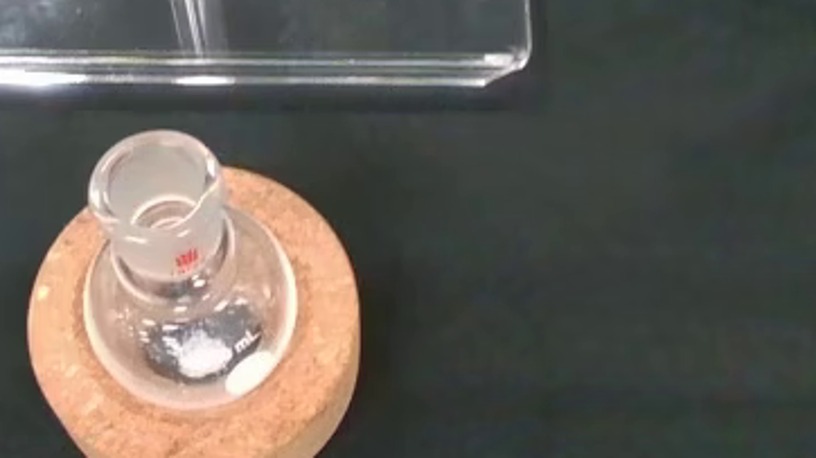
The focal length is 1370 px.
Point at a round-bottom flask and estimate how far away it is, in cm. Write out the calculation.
Location: (190, 301)
Edges: (92, 266), (295, 276)
Size in pixels = sqrt((295 - 92)**2 + (276 - 266)**2) = 203 px
True size ~ 4.7 cm
Distance from the camera = focal length * true size / size in pixels = 1370 * 4.7 / 203 = 31.7 cm
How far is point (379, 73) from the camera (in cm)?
38.3
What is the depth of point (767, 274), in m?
0.353
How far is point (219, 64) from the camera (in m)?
0.385
